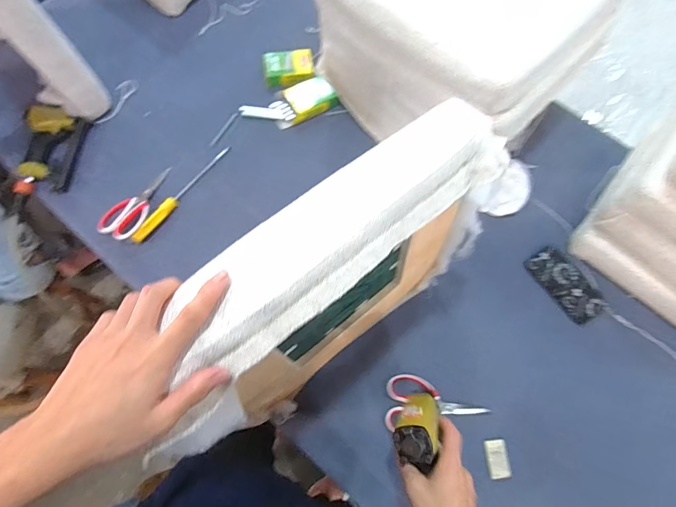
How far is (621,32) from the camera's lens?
1294 mm

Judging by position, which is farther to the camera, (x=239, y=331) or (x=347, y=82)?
(x=347, y=82)

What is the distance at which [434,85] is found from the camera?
2.263ft

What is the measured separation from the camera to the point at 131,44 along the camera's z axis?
1017 millimetres

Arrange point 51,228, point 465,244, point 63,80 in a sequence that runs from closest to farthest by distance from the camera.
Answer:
point 465,244, point 63,80, point 51,228

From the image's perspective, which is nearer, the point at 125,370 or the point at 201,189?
the point at 125,370

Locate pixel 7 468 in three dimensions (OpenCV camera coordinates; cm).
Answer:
(-22.0, 14.3, 25.6)

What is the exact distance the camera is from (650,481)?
701 millimetres

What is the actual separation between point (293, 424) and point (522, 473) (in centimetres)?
43.1

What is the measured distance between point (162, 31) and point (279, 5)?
33.2 centimetres

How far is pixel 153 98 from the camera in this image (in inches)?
37.23

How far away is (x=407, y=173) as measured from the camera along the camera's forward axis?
15.99 inches

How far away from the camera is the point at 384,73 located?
0.751 m

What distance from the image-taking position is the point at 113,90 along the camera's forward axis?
3.079 feet

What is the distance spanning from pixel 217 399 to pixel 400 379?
1.479 ft

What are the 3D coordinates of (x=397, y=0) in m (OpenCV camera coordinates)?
(0.103, -0.438, 0.663)

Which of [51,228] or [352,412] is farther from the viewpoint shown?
[51,228]

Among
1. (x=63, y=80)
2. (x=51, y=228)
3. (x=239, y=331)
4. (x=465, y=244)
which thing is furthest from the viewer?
(x=51, y=228)

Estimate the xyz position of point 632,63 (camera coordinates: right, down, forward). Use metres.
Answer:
(0.982, -0.631, 1.275)

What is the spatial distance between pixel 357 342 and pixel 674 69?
1.396m

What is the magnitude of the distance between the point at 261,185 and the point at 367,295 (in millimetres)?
441

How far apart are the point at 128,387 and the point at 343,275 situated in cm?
21.1

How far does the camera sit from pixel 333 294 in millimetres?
391
